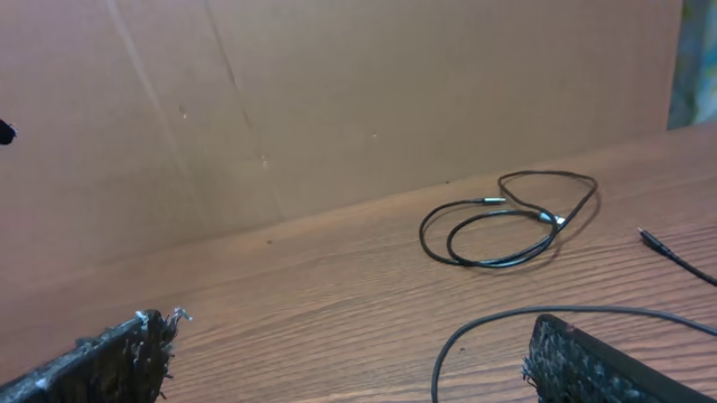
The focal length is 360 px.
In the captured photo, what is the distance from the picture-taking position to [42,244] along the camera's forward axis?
0.684 metres

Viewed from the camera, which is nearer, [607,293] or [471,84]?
[607,293]

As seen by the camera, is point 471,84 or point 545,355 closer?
point 545,355

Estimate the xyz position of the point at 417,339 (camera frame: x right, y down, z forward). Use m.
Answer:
(0.057, 0.129, 0.332)

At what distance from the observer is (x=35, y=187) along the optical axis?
640 millimetres

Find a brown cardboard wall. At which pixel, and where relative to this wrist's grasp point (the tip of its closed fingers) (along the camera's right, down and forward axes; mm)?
[337,90], offset (-27, -208, 479)

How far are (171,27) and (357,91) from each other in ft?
0.967

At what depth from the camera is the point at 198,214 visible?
0.659m

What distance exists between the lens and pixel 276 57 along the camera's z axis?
55.6 cm

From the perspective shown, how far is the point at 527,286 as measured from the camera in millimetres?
359

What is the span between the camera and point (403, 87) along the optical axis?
1.877 feet

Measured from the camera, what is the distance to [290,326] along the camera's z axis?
395 mm

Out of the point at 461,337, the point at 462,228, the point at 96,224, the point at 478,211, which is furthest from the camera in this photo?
the point at 96,224

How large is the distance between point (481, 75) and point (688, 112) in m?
0.355

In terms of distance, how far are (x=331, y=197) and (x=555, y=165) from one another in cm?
37.3

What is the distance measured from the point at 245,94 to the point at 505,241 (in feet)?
1.443

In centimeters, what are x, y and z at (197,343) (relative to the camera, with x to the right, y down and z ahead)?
(-17.8, 16.3, 40.9)

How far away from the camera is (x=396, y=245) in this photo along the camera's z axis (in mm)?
486
